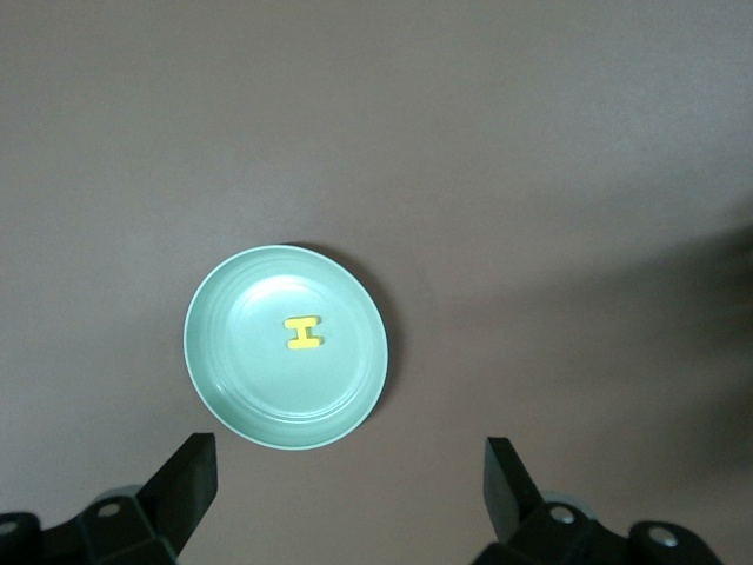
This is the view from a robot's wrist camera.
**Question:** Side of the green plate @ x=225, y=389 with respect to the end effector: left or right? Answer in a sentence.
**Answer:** Measured against the claw, the green plate @ x=225, y=389 lies left.

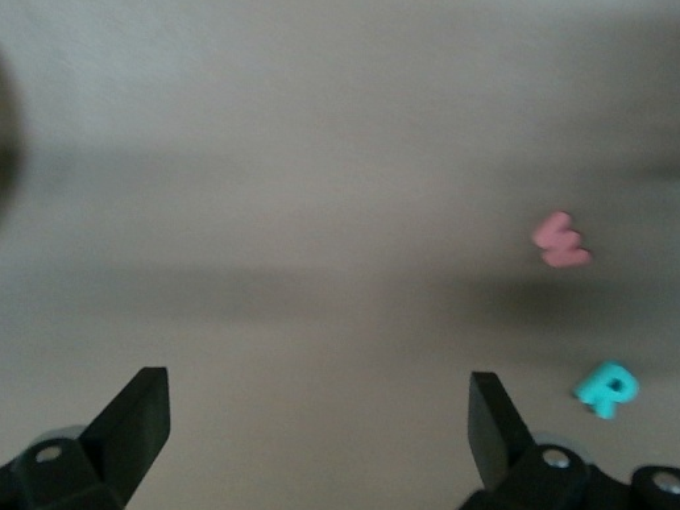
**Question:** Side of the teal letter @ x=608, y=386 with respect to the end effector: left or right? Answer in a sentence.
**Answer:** Measured against the claw, the teal letter @ x=608, y=386 lies right.

